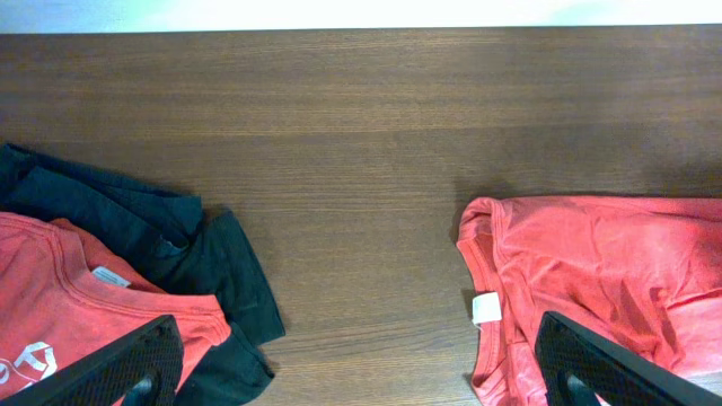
**Question:** How far left/right must the TCP travel to sit in line with the T-shirt at pixel [71, 309]?
**Answer:** left: 9.8 in

**Question:** How much lateral travel brings the tool tip in line with the white label at pixel [485, 305]?
**Answer:** right: 5.8 in

**Question:** Is the dark garment at pixel [196, 259] inside 6.5 in of the manipulator's finger tips? Return a boolean.
**Answer:** false

**Question:** find the forward offset of the white label at pixel [485, 305] from the fingertips along the approach axis
**Answer:** 10.5 in

**Question:** How much more forward travel do the fingers need to be level with the T-shirt at pixel [71, 309]?
**Answer:** 6.6 in

